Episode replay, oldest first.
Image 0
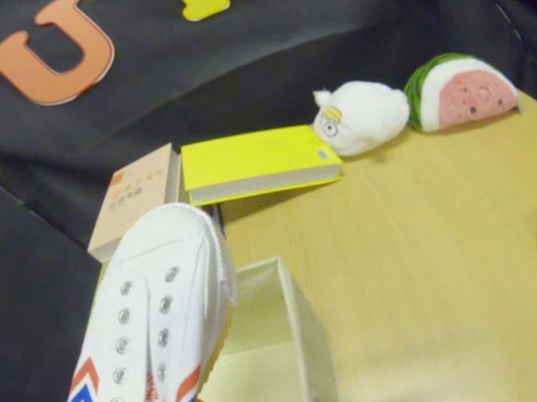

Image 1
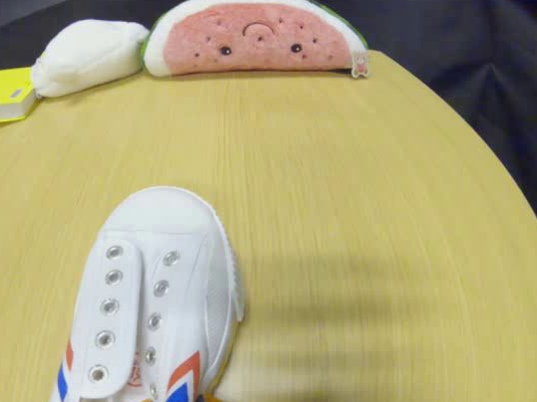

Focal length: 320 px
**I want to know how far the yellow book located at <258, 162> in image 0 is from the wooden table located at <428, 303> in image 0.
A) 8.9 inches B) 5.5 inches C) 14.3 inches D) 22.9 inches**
C

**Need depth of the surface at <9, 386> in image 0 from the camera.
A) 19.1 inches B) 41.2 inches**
A

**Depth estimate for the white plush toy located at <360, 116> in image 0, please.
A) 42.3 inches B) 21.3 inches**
B

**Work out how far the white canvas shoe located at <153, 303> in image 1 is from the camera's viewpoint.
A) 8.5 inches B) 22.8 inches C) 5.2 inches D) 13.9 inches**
C

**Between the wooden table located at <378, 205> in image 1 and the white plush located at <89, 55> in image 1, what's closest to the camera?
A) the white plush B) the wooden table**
B

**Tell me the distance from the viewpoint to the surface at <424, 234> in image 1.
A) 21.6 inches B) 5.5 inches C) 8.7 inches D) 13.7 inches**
C

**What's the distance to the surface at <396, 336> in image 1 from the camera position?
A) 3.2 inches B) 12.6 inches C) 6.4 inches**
C

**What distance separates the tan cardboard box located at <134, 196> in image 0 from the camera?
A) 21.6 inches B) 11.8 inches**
A

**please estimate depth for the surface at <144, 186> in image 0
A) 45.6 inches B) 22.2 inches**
B

